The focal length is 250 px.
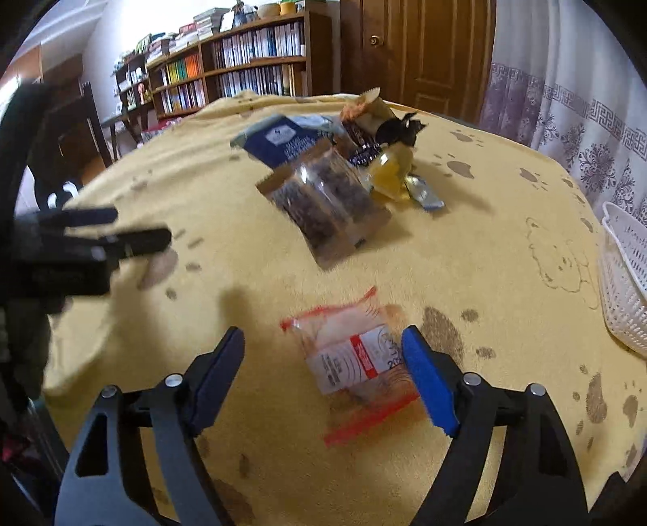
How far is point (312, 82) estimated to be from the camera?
3.297ft

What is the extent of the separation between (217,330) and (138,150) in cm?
40.1

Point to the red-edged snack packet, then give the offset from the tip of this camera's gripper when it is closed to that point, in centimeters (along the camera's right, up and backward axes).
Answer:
[356,364], offset (1.5, -0.8, 2.5)

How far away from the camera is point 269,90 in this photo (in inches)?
46.21

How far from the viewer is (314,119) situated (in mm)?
232

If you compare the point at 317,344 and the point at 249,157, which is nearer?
the point at 317,344

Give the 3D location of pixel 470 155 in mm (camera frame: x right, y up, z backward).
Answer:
(218, 159, -288)

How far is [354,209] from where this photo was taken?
0.548ft

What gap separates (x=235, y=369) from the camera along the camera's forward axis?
96 millimetres

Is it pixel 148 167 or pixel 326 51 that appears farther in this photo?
pixel 326 51

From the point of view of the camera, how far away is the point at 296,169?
16.9 cm

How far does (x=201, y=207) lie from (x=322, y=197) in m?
0.131

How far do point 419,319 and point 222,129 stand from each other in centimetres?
39.4

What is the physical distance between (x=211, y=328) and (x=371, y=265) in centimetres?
11.3

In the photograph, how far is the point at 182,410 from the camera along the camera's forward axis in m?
0.057

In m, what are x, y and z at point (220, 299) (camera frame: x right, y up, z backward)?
(-0.067, -0.023, -0.153)

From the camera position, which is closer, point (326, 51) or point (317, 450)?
point (317, 450)

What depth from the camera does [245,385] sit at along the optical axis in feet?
0.386
